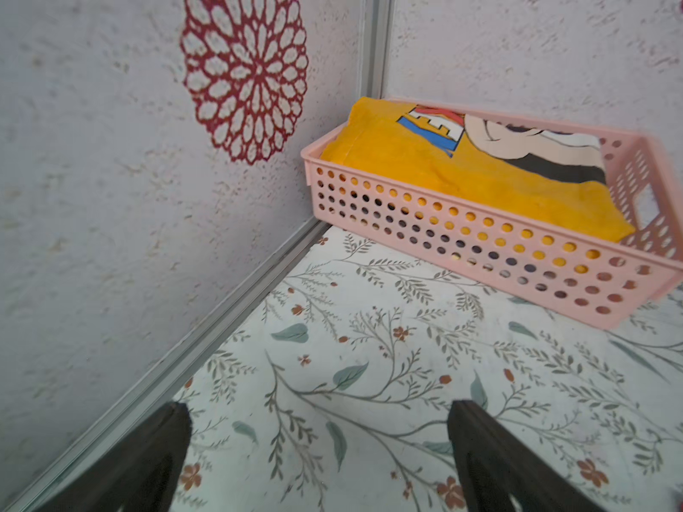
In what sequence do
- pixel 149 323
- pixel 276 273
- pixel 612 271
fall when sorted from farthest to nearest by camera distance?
1. pixel 276 273
2. pixel 149 323
3. pixel 612 271

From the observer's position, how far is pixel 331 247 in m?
0.34

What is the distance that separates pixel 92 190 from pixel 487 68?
0.46 meters

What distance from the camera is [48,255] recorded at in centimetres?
18.6

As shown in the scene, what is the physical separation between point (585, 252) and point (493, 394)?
0.12 metres

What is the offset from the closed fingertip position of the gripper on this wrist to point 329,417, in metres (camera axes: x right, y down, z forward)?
(-0.005, 0.059, 0.111)

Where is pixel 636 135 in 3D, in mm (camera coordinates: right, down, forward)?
(333, -127, 342)

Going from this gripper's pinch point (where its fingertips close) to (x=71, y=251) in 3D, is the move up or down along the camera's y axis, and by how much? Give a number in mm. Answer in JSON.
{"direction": "up", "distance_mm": 53}

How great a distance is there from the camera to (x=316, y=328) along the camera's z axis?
0.846 feet

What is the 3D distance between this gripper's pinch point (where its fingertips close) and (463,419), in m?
0.04

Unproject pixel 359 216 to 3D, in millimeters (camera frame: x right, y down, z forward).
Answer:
(18, -40, 315)

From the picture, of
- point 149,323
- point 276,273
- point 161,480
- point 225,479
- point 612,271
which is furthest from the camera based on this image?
point 276,273

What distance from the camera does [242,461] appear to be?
0.606 feet

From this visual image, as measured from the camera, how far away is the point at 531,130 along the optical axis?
36.5cm

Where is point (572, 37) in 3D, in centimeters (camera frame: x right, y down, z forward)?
(25.9, -23.1, 33.6)

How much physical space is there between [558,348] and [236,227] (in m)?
0.33

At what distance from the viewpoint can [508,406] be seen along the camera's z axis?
0.709 ft

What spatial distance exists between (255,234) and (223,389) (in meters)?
0.18

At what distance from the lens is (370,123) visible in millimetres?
325

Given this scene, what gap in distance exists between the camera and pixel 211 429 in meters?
0.20

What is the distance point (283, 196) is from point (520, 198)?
0.26 metres

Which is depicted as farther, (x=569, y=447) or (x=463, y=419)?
(x=569, y=447)

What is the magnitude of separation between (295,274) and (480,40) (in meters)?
0.37

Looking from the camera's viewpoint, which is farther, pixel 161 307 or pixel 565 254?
pixel 161 307

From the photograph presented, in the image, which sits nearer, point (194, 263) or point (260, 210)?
point (194, 263)

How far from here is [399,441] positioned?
197 mm

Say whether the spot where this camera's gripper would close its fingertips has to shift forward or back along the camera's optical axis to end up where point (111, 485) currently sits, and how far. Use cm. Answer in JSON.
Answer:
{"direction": "back", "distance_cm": 3.6}
